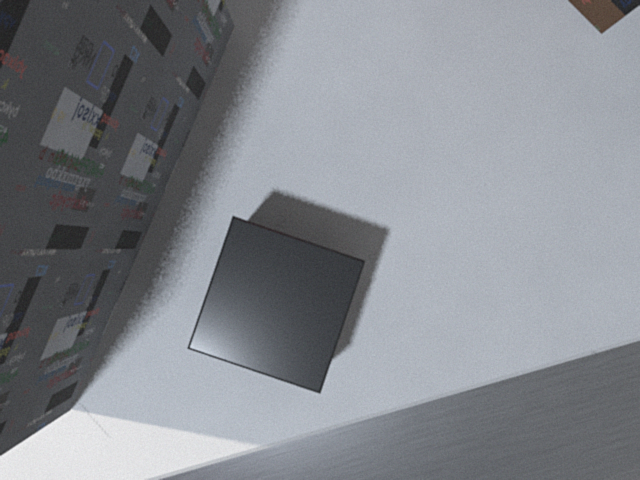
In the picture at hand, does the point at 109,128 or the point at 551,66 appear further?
the point at 551,66

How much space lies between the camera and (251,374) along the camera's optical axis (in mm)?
270

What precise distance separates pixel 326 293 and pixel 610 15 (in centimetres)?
14.6

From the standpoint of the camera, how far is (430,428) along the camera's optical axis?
35.73 inches

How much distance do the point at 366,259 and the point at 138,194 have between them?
88 mm

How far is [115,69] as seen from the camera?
17.2 cm

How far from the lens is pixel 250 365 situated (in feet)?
0.737

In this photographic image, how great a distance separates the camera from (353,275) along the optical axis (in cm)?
22.5

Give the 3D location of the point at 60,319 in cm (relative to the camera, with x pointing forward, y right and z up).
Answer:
(21.1, -7.8, -2.4)

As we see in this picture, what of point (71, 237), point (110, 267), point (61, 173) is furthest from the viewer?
point (110, 267)

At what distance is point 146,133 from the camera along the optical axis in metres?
0.217

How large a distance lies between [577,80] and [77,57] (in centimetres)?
19.5

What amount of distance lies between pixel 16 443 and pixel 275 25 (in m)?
0.173

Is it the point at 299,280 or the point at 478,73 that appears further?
the point at 478,73

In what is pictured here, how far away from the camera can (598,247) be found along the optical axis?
0.887 feet

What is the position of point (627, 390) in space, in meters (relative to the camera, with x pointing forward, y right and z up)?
(0.908, 0.396, -0.194)

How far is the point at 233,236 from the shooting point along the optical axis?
0.225 metres
